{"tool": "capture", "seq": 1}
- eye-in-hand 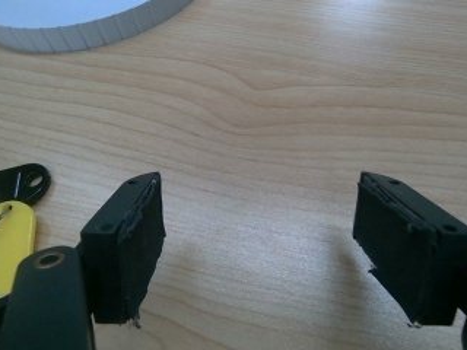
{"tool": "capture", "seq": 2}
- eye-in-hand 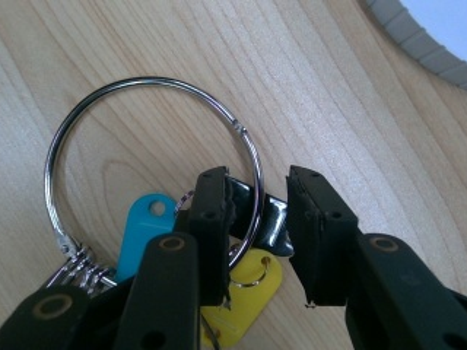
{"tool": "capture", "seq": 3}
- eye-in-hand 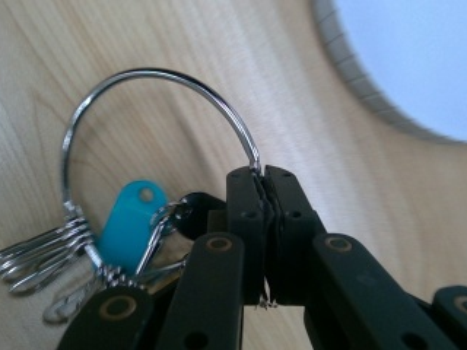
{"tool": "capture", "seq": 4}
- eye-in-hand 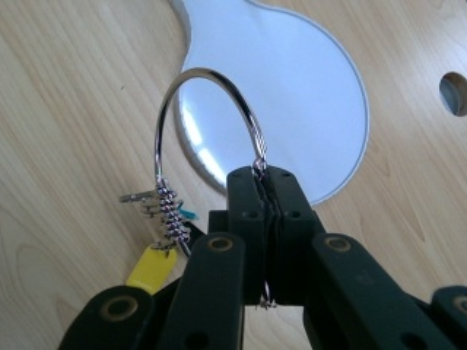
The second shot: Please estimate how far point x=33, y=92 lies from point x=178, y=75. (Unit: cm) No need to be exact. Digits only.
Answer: 6
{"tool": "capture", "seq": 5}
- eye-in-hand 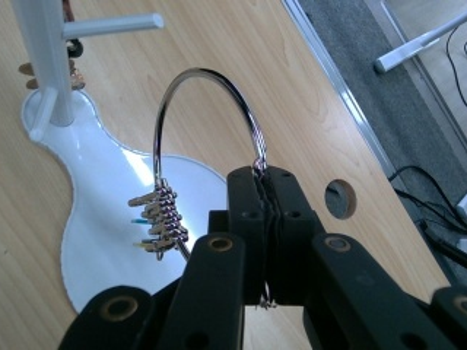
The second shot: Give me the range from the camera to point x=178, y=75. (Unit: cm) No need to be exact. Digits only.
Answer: 13
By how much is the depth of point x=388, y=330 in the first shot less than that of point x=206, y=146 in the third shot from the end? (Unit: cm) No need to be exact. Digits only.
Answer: 4
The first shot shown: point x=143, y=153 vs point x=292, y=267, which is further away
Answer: point x=143, y=153
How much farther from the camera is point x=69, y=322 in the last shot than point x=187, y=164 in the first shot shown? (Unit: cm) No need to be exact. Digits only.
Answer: 11
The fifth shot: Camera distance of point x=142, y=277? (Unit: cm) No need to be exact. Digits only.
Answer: 27
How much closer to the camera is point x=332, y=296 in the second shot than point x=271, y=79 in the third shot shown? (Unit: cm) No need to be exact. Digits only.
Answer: 7
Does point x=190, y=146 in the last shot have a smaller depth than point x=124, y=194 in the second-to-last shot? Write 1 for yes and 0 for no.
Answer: 0
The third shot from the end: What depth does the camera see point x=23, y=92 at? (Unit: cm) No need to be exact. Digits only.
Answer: 13
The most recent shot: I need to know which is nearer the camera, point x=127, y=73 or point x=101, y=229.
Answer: point x=101, y=229
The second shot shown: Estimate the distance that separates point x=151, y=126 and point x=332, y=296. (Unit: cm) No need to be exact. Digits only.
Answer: 9
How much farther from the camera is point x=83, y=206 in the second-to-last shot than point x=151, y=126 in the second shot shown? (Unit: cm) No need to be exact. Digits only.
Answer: 9
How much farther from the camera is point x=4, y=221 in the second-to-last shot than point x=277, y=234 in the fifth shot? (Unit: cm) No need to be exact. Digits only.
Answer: 12
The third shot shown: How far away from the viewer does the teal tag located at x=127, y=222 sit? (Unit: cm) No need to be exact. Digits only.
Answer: 13
